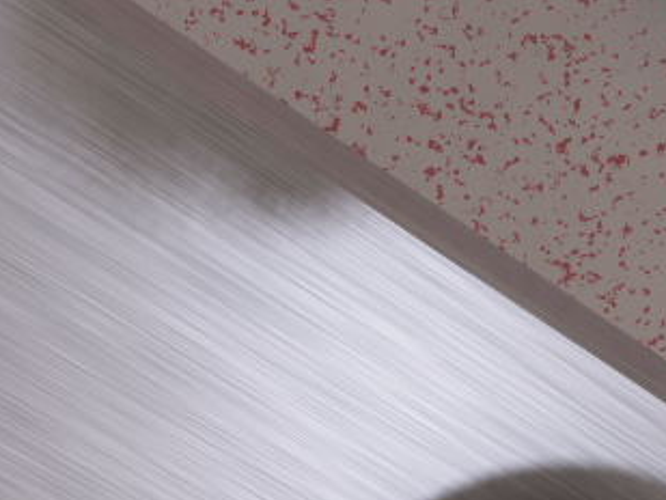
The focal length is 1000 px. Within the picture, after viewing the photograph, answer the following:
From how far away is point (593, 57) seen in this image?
3.117 ft

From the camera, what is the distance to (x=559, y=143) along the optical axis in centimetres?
98.1

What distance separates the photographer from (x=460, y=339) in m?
0.204

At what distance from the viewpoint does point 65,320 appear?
20.0 centimetres

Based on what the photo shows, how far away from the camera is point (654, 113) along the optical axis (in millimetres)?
972

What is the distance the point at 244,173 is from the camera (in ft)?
0.622

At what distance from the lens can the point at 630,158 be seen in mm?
989

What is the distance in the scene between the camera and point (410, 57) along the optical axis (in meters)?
0.944
